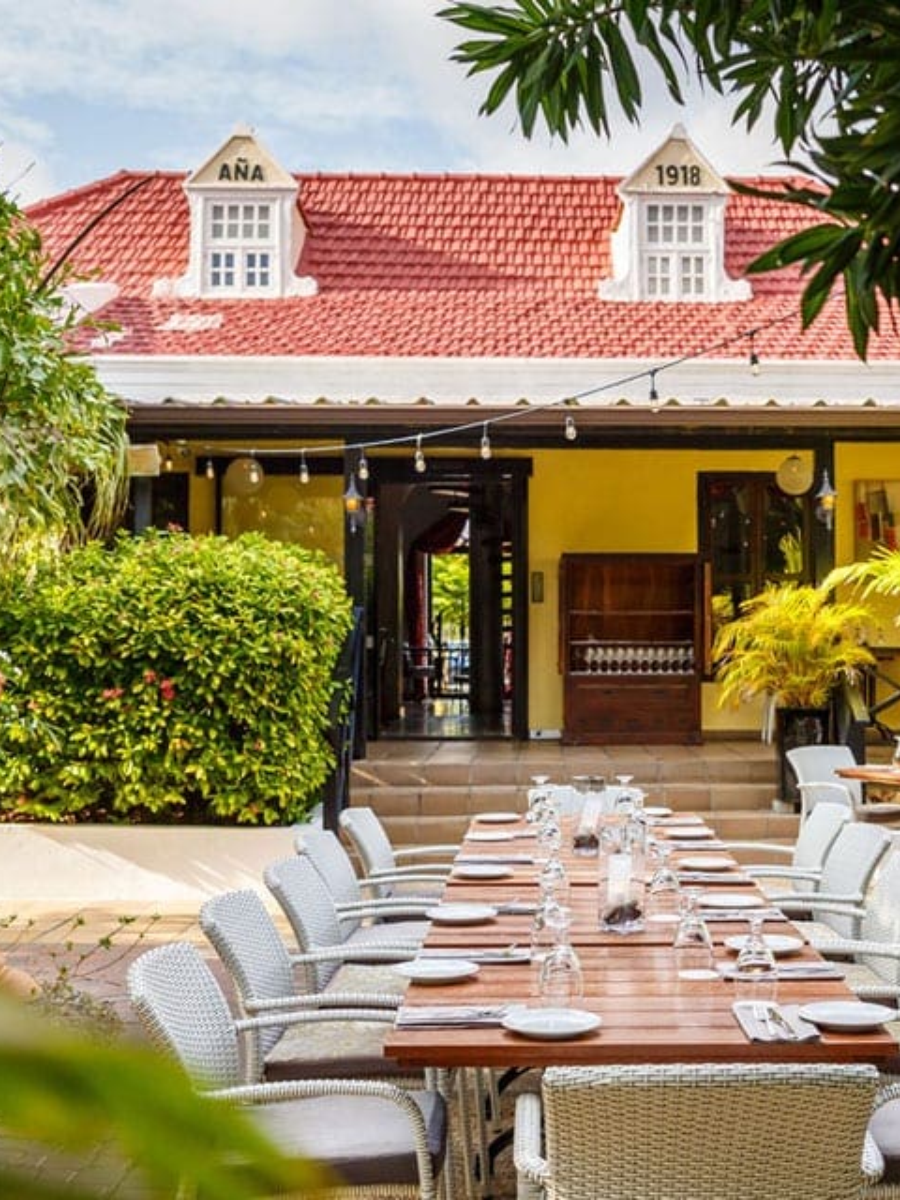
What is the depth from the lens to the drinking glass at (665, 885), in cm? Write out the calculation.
Opposite edges: (664, 840), (661, 921)
Actual size across the line of sight ≈ 29.6 cm
Size in the image = √((664 - 661)² + (921 - 840)²) = 81 px
Focal length ≈ 1490 px
Distance from the camera = focal length × actual size / size in the image = 1490 × 29.6 / 81 = 544.5 cm
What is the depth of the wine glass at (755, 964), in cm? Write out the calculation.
Opposite edges: (754, 916), (756, 1000)
Actual size across the line of sight ≈ 23.7 cm
Size in the image = √((756 - 754)² + (1000 - 916)²) = 84 px
Distance from the camera = focal length × actual size / size in the image = 1490 × 23.7 / 84 = 420.4 cm
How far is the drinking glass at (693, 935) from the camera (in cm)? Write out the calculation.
Opposite edges: (682, 891), (700, 980)
Actual size across the line of sight ≈ 28.7 cm
Size in the image = √((700 - 682)² + (980 - 891)²) = 91 px
Distance from the camera = focal length × actual size / size in the image = 1490 × 28.7 / 91 = 469.9 cm
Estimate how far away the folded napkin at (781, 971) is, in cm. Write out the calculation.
Opposite edges: (718, 973), (842, 971)
Actual size across the line of sight ≈ 36.9 cm
Size in the image = √((842 - 718)² + (973 - 971)²) = 124 px
Distance from the camera = focal length × actual size / size in the image = 1490 × 36.9 / 124 = 443.4 cm
